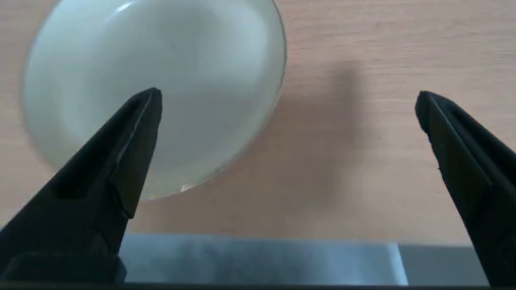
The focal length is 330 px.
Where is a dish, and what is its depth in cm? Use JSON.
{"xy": [155, 68], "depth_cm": 18.6}
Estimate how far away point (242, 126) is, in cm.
16.9
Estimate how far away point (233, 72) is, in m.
0.181
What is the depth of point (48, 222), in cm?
6.5
